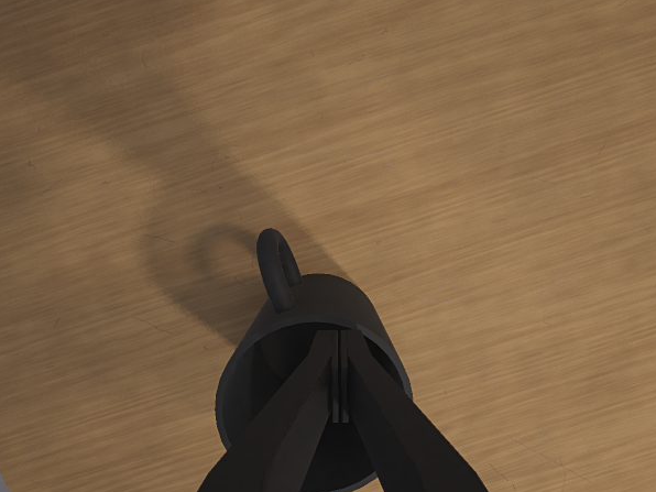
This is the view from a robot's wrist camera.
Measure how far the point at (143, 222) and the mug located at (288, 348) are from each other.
4.9 inches.
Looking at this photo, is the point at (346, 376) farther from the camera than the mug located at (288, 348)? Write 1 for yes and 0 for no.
0
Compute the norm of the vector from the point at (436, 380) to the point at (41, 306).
10.6 inches.
